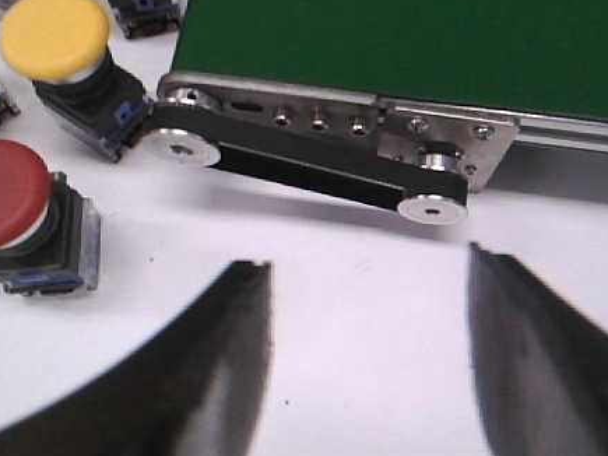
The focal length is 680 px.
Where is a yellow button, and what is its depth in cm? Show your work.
Position in the image: (53, 32)
Edges: (0, 34), (108, 34)
Span in pixels = 108 − 0 = 108 px
Physical span ≈ 3.7 cm
Depth = focal length × physical span / span in pixels = 680 × 3.7 / 108 = 23.3 cm
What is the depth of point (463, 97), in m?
0.25
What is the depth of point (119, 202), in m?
0.30
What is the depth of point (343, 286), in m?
0.29
